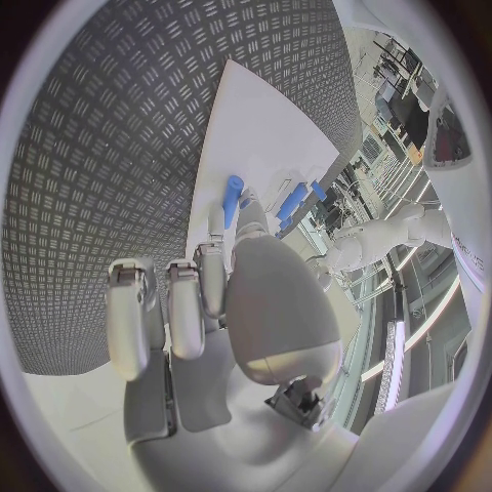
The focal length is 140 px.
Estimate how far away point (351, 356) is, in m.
1.497
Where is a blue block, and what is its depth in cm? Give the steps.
Pixel: (296, 197)
Endpoints: (279, 217), (305, 185)
Apparent span = √((305 - 279)² + (217 - 185)²) = 41 px
True span ≈ 6.2 cm
Depth = focal length · true span / apparent span = 140 · 6.2 / 41 = 21.2 cm
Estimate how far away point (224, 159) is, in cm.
10.3
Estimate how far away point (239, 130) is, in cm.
9.0
